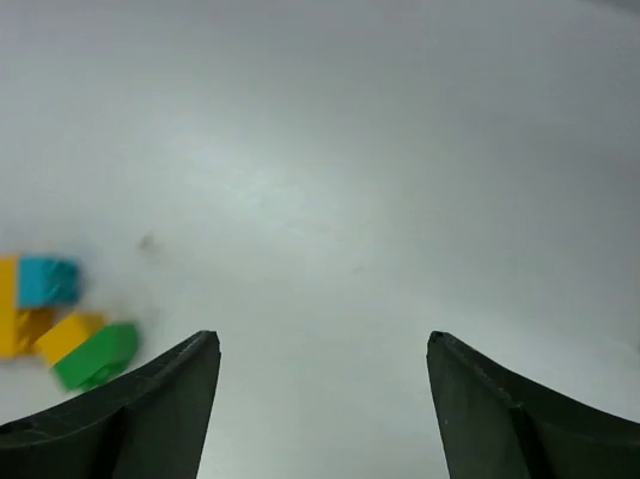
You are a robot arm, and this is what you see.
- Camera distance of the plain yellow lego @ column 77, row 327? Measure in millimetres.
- ~284 mm
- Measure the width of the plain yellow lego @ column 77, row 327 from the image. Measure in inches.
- ~0.7 in
